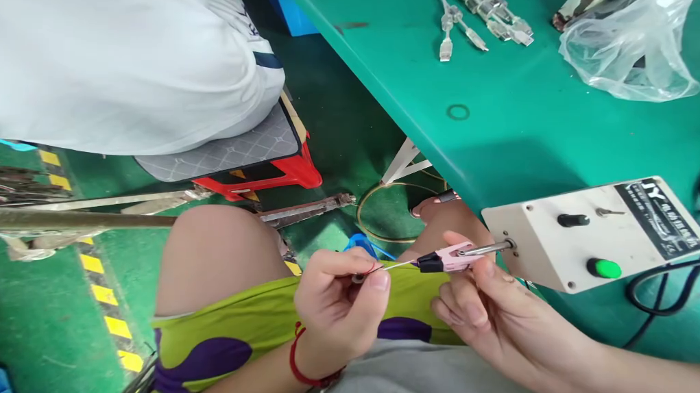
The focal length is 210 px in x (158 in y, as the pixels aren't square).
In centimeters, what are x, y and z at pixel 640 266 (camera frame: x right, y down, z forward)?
(23.1, 7.6, 13.7)

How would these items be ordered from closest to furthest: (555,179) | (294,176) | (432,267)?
1. (432,267)
2. (555,179)
3. (294,176)

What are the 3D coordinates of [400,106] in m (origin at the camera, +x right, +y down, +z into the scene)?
(0.062, -0.147, 0.247)

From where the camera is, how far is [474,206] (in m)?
0.217

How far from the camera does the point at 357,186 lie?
1045mm

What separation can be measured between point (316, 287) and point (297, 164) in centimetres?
75.5

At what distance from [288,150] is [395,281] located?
45.2cm

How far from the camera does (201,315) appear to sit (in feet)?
1.017

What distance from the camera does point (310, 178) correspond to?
0.965 metres

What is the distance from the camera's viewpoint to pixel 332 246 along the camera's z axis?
38.98 inches

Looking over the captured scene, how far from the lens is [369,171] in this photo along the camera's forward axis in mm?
1063

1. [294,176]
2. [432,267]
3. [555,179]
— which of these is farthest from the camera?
[294,176]

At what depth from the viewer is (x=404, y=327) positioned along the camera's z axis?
338 millimetres

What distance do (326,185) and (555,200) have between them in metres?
0.997

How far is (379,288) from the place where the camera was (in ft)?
0.515

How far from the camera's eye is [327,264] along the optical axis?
6.25 inches

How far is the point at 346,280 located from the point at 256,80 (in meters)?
0.466

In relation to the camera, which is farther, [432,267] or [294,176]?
[294,176]

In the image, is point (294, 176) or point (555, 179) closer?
point (555, 179)

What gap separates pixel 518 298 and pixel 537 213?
0.293 feet

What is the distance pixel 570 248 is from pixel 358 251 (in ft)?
0.546

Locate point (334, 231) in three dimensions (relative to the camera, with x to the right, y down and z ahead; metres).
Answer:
(-0.061, 0.207, 1.005)
